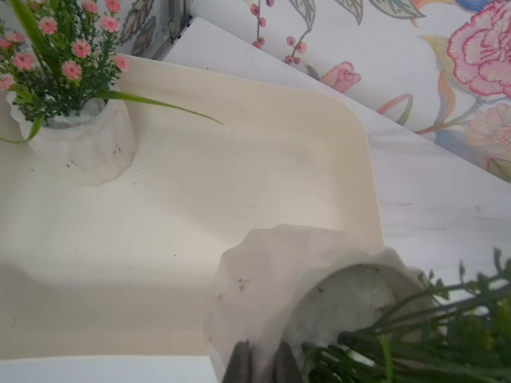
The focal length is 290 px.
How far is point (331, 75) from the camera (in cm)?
45.3
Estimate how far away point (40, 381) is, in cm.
23.7
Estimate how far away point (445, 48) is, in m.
0.365
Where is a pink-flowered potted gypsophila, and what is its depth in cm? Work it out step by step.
Location: (59, 65)
Endpoints: (3, 90), (117, 20)
Size in the image = √((117 - 3)² + (90 - 20)²) = 134 px
Actual size ≈ 8.7 cm
Distance = focal length · actual size / size in the image = 290 · 8.7 / 134 = 18.8 cm
